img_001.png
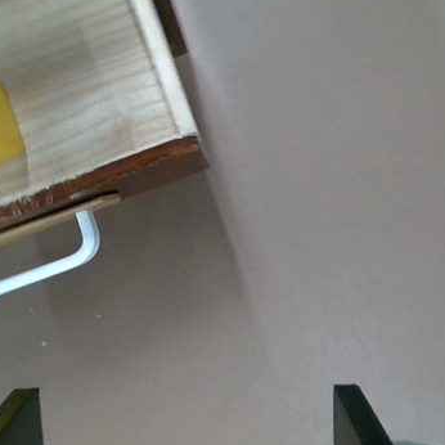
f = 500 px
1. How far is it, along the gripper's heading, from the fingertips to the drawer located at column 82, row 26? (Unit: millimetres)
Estimated 198 millimetres.
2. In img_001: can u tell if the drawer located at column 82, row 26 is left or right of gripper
For the drawer located at column 82, row 26, it's left.
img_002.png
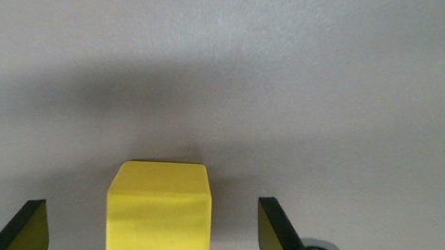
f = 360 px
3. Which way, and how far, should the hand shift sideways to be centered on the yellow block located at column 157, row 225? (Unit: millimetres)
It comes to 2 millimetres right.
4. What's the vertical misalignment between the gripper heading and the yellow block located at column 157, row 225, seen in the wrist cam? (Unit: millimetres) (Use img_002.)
Just 9 millimetres down.
